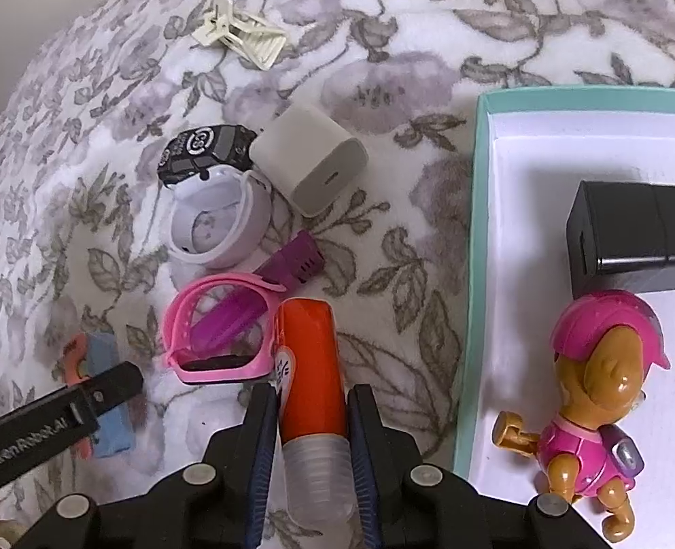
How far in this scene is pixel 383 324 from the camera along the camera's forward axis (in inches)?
6.88

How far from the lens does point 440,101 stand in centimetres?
19.1

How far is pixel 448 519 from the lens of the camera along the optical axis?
0.064m

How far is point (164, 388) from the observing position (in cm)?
21.3

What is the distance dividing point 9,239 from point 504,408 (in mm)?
497

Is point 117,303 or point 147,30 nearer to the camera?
point 117,303

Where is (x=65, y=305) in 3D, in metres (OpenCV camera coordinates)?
(-0.211, 0.024, 0.276)

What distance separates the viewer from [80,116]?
1.197 ft

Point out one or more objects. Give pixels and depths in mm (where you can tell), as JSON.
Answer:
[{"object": "clear cap", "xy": [319, 481]}, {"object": "white charger", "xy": [310, 160], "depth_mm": 181}, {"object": "teal-rimmed white box", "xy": [474, 228], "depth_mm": 141}, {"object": "black charger", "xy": [643, 242], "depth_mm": 102}]

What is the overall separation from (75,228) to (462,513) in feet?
1.136

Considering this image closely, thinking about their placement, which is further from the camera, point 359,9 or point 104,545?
point 359,9

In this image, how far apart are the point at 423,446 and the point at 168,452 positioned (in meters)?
0.137

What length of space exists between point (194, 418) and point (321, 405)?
4.61 inches

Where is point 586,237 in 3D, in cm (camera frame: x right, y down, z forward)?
(7.9, -1.2, 11.5)

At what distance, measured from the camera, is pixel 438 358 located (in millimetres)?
162

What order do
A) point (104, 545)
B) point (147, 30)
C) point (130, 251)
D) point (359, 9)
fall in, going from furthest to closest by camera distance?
point (147, 30) > point (130, 251) > point (359, 9) > point (104, 545)

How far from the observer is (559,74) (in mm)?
168

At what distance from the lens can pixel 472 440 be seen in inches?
4.97
